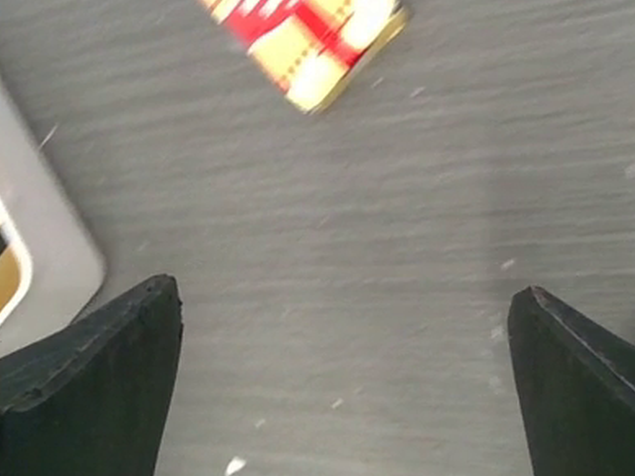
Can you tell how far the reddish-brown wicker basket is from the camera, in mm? No reddish-brown wicker basket visible.
Point to the long white plastic tray, then give the depth in mm. (41,220), 396 millimetres
So how far away from us is pixel (263,103) in this picture, in mm? 370 millimetres.
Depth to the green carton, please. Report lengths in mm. No green carton in this image.
